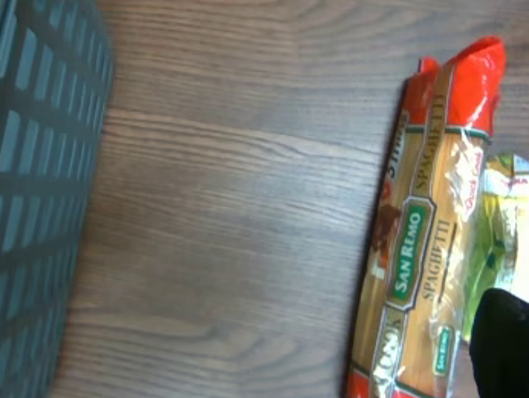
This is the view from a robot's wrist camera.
<question>Left or right of the claw is the green packet? Use a full sentence.</question>
<answer>Aligning the TCP with the green packet requires a shift to the right.</answer>
<question>What's the camera's distance to the green packet? Use a full sentence.</question>
<answer>The distance from the camera to the green packet is 0.336 m.</answer>
